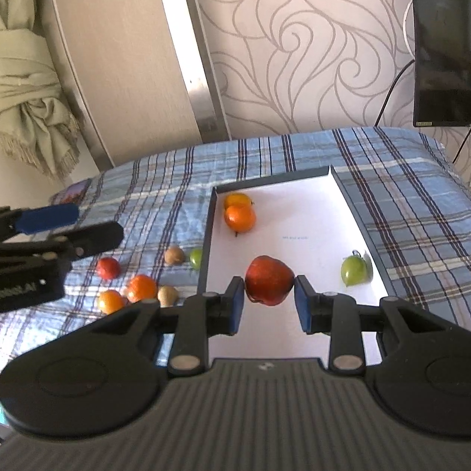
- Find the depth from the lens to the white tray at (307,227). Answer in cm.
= 35.1
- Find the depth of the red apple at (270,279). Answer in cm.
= 13.6
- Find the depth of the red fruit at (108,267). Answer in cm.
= 32.8
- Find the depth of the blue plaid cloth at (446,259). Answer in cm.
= 27.2
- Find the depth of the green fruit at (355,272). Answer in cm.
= 25.9
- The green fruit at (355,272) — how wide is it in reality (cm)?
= 2.7
